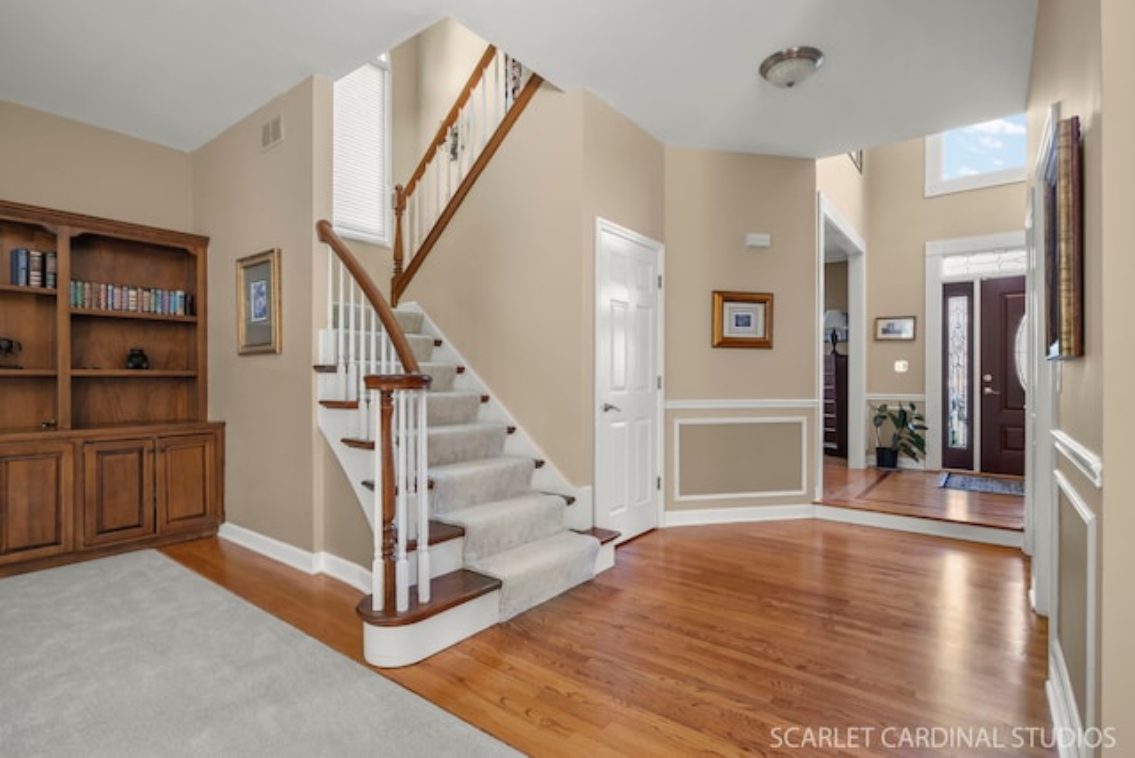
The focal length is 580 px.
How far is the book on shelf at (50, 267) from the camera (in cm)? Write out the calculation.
Edges: (50, 251), (50, 289)
Actual size: about 24.3 cm
Size in the image = 289 - 251 = 38 px
Depth = focal length * actual size / size in the image = 580 * 24.3 / 38 = 370.9 cm
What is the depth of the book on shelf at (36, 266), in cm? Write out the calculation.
Edges: (36, 250), (35, 287)
Actual size: about 23.0 cm
Size in the image = sqrt((36 - 35)^2 + (287 - 250)^2) = 37 px
Depth = focal length * actual size / size in the image = 580 * 23.0 / 37 = 360.5 cm
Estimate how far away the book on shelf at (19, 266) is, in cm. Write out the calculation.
Edges: (19, 247), (19, 285)
Actual size: about 23.8 cm
Size in the image = 285 - 247 = 38 px
Depth = focal length * actual size / size in the image = 580 * 23.8 / 38 = 363.3 cm
